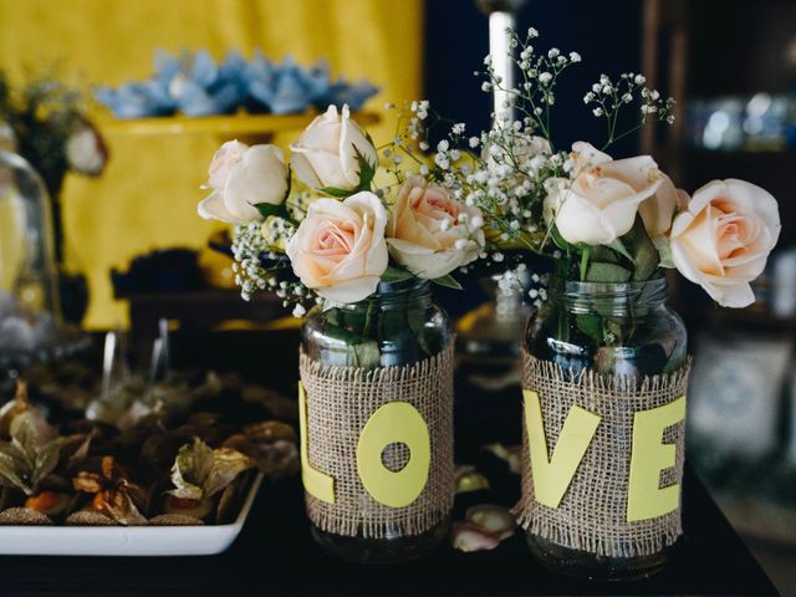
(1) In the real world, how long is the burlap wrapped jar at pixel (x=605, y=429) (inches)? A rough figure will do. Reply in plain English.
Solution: Approximately 6 inches.
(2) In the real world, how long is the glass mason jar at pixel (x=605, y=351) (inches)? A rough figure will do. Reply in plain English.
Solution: Approximately 6 inches.
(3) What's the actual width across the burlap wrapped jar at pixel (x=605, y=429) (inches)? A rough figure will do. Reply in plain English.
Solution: That'd be about 3 inches.
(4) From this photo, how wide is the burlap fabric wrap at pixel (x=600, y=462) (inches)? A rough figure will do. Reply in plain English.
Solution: Roughly 4 inches.
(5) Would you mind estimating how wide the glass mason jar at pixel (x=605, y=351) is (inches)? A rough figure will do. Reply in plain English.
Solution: I'd estimate 3 inches.
